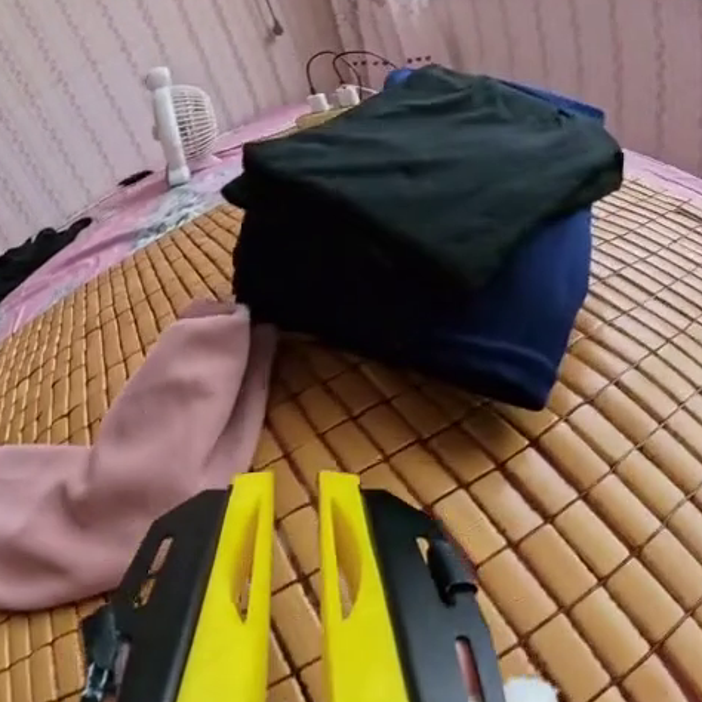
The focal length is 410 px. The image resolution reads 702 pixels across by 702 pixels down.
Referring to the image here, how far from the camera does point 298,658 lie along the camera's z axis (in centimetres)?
14.4

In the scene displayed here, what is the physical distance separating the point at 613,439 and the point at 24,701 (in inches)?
15.02

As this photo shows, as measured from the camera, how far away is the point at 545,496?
18.9 centimetres

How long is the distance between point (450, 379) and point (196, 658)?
208 mm

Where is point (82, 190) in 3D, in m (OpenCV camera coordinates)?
(-0.997, -0.698, 1.389)

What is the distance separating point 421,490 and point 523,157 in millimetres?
217

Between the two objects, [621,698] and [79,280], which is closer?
[621,698]

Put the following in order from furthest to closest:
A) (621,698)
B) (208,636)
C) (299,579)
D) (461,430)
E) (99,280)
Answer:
(99,280) → (461,430) → (299,579) → (621,698) → (208,636)

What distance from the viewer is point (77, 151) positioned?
4.351 ft

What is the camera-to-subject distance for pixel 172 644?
0.177 feet

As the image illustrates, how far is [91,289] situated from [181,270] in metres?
0.213

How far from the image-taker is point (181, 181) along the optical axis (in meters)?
0.970

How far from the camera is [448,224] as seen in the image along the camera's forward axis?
0.728 feet

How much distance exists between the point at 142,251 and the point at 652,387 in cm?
70.6

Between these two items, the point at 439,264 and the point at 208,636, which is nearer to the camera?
the point at 208,636

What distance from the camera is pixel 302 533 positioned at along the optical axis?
19.4cm

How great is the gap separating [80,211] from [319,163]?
1.535 meters

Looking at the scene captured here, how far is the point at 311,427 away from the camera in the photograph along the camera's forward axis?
0.836ft

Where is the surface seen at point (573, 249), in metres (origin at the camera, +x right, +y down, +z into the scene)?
(0.131, -0.066, 0.232)

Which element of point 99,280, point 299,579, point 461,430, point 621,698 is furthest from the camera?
point 99,280

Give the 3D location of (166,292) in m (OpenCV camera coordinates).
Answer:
(-0.220, -0.080, 0.481)

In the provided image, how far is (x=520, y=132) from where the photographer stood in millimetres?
280

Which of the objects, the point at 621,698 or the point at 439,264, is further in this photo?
the point at 439,264
